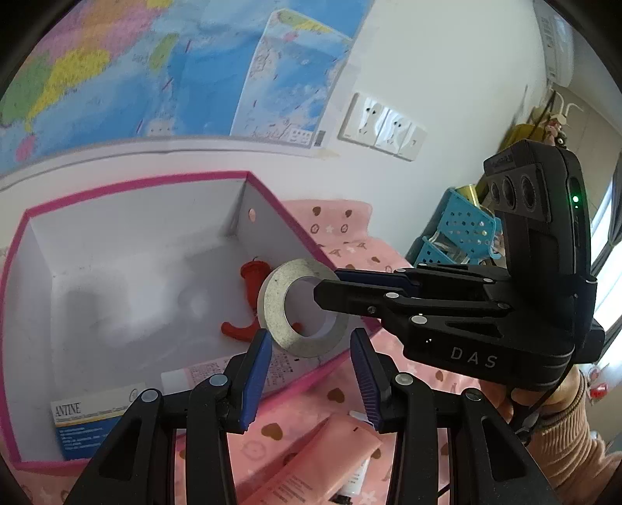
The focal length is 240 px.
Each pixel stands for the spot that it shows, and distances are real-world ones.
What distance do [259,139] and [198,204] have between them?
4.60 inches

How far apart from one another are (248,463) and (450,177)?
867mm

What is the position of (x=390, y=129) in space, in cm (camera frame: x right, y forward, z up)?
(14.9, 37.7, 27.1)

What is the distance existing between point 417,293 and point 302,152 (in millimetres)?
286

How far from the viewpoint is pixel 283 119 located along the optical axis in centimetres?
27.1

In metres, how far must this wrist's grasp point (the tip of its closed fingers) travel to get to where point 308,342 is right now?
0.008

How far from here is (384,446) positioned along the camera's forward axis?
0.641 ft

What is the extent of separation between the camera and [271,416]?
0.193 m

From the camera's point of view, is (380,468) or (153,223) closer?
(380,468)

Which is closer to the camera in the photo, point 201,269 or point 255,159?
point 201,269

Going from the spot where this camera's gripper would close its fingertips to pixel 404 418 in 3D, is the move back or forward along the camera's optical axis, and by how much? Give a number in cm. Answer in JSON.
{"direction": "back", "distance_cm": 6.8}

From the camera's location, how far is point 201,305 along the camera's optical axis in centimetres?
24.3

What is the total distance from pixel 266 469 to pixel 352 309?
0.538ft

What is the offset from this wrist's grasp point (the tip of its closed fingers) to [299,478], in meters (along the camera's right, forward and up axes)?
(-0.009, 0.005, -0.126)

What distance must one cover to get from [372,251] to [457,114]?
0.461 metres

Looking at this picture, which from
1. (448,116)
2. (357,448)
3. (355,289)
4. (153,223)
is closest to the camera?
(355,289)

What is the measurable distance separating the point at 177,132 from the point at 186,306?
0.199 metres

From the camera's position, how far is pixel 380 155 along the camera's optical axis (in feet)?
1.384

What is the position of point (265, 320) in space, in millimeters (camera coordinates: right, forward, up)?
(-25, 126, -25)

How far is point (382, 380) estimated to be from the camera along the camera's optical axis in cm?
7.8

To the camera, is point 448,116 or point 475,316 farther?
point 448,116

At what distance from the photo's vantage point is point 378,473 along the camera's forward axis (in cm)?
17.0

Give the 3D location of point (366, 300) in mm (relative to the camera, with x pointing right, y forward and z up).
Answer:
(28, 122, -14)

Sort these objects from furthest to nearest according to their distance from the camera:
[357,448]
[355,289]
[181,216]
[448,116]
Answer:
[448,116], [181,216], [357,448], [355,289]

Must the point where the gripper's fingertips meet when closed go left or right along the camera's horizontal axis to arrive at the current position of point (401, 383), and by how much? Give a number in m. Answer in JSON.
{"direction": "right", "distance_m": 0.032}

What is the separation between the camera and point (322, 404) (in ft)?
0.714

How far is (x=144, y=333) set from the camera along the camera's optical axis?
0.194 meters
